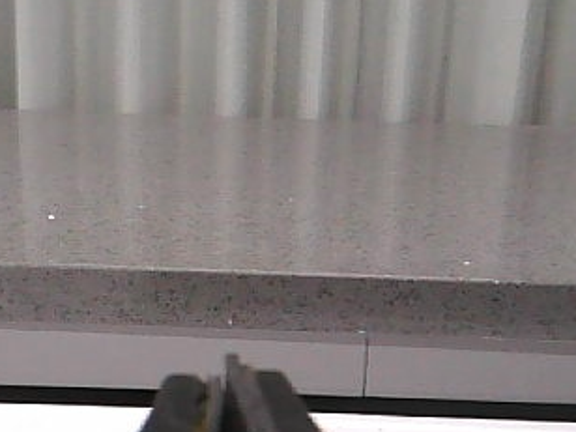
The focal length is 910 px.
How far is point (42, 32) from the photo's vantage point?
110.9 cm

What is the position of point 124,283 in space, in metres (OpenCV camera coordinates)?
(-0.104, 0.043, 0.576)

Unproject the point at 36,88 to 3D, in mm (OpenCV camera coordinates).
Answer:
(-314, -159, 1129)

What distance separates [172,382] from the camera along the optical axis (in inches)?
4.54

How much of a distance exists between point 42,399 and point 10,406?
0.022 m

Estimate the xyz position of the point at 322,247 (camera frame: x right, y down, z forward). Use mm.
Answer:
(24, 22, 631)

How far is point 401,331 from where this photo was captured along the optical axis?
595 millimetres

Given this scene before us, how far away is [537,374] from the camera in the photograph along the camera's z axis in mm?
610

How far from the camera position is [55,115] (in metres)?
1.114

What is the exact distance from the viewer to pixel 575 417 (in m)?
0.618

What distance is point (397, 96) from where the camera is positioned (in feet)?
3.795

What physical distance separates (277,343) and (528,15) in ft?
2.292

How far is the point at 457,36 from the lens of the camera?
3.766ft

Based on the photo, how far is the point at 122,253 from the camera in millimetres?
600

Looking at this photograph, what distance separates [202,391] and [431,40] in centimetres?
107.4

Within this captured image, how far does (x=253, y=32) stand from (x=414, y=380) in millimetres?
628
